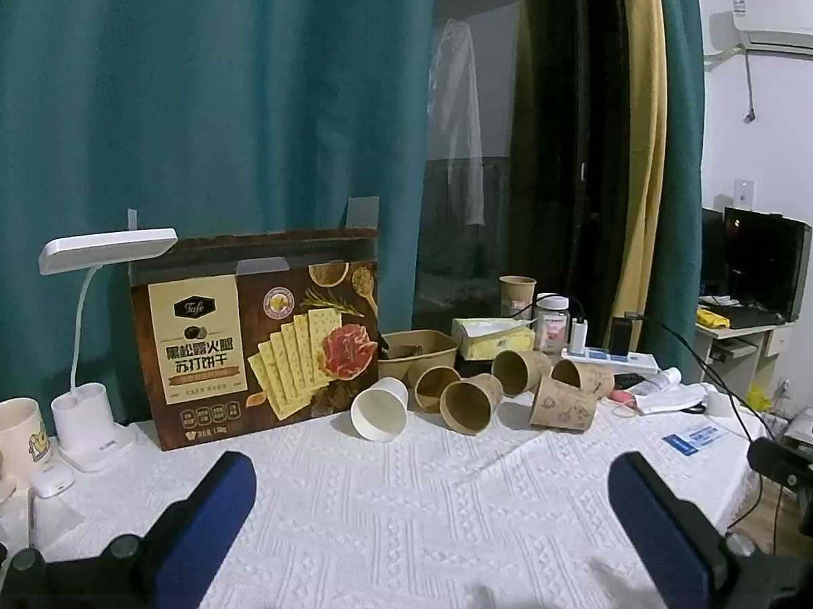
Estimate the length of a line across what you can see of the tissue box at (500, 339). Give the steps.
True size ≈ 13.9 cm
Edges: (453, 339), (534, 339)
Size in pixels = 534 - 453 = 81 px
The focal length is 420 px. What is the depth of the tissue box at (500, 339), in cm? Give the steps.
Distance = focal length · true size / size in pixels = 420 · 13.9 / 81 = 72.1 cm
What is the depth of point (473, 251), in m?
1.49
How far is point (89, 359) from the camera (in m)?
0.46
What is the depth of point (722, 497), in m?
0.39
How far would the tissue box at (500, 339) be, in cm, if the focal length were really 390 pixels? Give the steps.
Distance = focal length · true size / size in pixels = 390 · 13.9 / 81 = 66.9 cm
